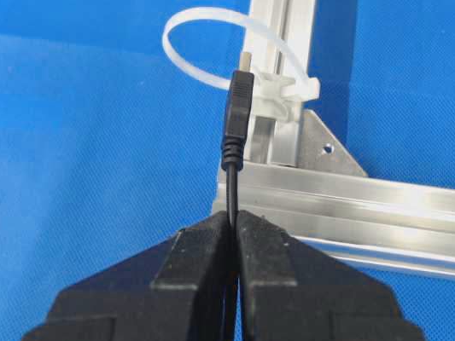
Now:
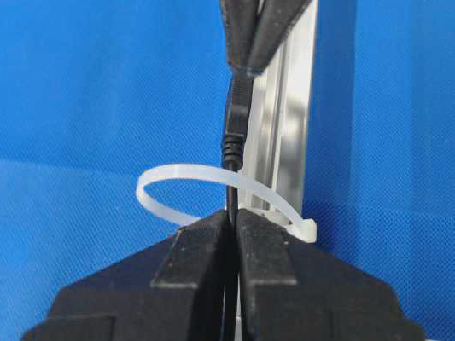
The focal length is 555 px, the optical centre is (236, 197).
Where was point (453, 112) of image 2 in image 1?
[451, 6]
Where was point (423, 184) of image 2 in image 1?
[420, 68]
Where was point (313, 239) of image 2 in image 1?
[316, 97]
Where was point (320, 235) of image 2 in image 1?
[323, 109]
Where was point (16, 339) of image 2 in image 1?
[51, 189]
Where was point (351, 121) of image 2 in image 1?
[356, 12]
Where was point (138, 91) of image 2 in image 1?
out of view
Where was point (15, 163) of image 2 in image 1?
[47, 41]
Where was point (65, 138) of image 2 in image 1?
[92, 21]
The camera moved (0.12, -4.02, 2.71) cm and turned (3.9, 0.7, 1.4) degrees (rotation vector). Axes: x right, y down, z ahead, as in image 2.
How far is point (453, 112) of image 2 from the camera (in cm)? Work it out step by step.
Same point in image 1: (451, 6)
Lens distortion: small
Without the rotation = (451, 6) rotated by (-3.9, -0.7, -1.4) degrees = (435, 43)
Shift in y = 43 - 112 = -69 px
Pixels from centre = 43 - 197 = -154 px
Depth = (focal length * move down - pixels from centre * move ahead) / shift = (555 * (-4.02) - (-154) * 2.71) / (-69) = (-2231.1 - (-417.34)) / (-69) = -1813.76 / (-69) = 26.3 cm
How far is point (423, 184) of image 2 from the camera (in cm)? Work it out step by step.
Same point in image 1: (420, 68)
Lens distortion: small
Without the rotation = (420, 68) rotated by (-3.9, -0.7, -1.4) degrees = (407, 103)
Shift in y = 103 - 184 = -81 px
Pixels from centre = 103 - 197 = -94 px
Depth = (focal length * move down - pixels from centre * move ahead) / shift = (555 * (-4.02) - (-94) * 2.71) / (-81) = (-2231.1 - (-254.74)) / (-81) = -1976.36 / (-81) = 24.4 cm
